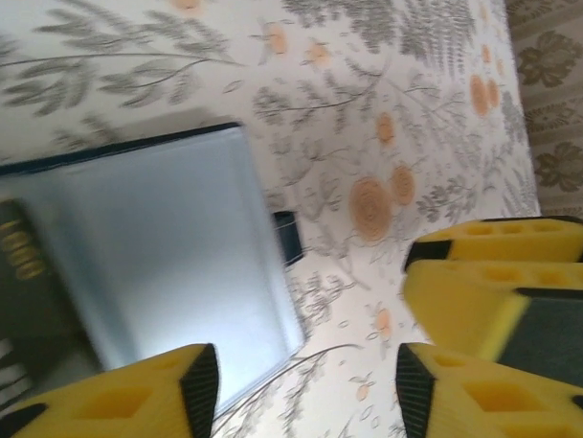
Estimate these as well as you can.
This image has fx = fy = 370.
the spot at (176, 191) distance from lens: 0.126 m
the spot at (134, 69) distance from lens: 0.132 m
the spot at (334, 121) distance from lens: 0.204 m
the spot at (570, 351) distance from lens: 0.093 m
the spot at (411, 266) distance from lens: 0.128 m
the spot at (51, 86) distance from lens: 0.115 m
